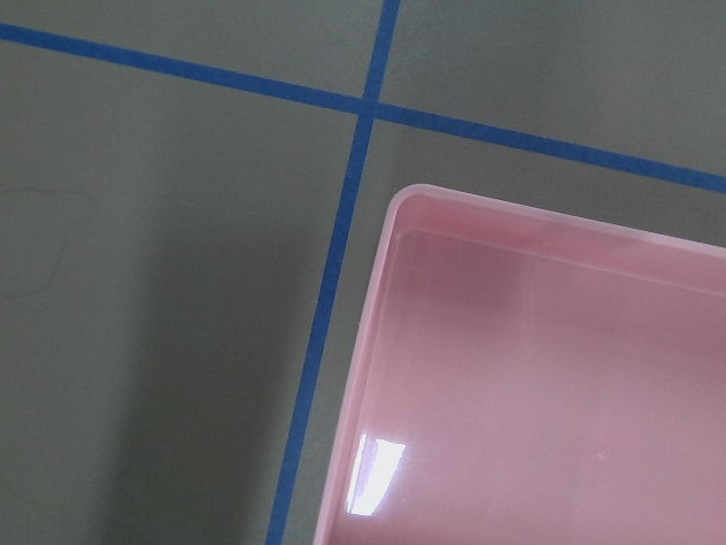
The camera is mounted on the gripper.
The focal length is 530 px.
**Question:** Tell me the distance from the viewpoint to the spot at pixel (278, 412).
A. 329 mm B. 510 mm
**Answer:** A.

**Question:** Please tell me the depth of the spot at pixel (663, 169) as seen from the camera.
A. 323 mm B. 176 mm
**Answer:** A.

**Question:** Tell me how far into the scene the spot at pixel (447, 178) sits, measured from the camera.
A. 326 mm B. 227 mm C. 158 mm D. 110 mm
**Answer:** A.

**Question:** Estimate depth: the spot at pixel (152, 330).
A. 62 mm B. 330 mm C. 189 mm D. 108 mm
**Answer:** B.

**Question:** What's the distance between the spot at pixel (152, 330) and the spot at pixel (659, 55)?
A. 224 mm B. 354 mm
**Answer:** B.

